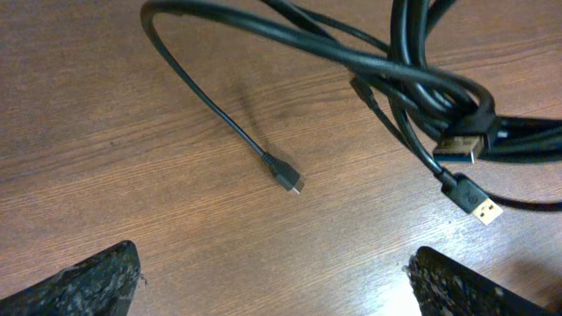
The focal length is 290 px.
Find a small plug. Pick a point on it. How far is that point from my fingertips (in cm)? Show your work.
Where the fingertips would meet: pixel (278, 259), depth ≈ 9.5 cm
Small plug: pixel (285, 175), depth ≈ 28.8 cm
Ahead = object depth - fingertip depth = 28.8 - 9.5 = 19.3 cm
Right of the fingertips ≈ 0.5 cm
Down from the fingertips ≈ -1.7 cm
Total distance = sqrt(ahead^2 + right^2 + down^2) = sqrt(19.3^2 + 0.5^2 + (-1.7)^2) = 19.4 cm
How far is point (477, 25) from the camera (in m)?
0.38
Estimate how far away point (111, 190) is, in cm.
25.6
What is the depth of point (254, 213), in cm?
28.1
